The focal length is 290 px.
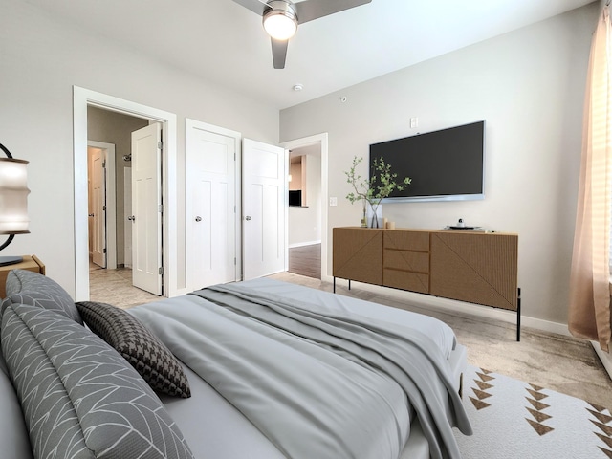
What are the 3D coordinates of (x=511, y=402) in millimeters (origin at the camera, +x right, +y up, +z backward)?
(1092, -919, -1524)

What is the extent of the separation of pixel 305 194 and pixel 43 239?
20.4 feet

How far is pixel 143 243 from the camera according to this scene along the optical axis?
3604 millimetres

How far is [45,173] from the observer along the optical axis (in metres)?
2.42

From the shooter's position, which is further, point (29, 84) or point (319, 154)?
point (319, 154)

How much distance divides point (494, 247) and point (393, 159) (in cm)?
150

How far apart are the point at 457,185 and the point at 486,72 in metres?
1.09

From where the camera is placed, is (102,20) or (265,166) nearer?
(102,20)

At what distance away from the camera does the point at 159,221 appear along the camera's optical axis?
334 cm

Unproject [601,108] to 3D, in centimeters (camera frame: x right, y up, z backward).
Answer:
(201, 82, -195)

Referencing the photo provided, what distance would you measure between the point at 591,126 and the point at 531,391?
1835 millimetres

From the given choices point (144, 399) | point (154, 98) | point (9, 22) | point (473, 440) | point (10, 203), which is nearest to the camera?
point (144, 399)

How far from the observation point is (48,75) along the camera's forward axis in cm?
243

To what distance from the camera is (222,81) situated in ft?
11.9

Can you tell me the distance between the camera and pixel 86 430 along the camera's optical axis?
0.36 m

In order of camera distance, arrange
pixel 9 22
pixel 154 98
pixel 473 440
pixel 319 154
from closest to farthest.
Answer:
pixel 473 440, pixel 9 22, pixel 154 98, pixel 319 154

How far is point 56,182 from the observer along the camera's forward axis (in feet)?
8.14

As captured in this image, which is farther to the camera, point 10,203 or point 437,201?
point 437,201

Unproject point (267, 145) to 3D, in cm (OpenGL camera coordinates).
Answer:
(-58, 125, -428)

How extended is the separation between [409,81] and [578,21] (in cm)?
138

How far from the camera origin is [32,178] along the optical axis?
236cm

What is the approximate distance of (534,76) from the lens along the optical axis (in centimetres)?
251

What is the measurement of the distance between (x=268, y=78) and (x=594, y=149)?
3185 millimetres
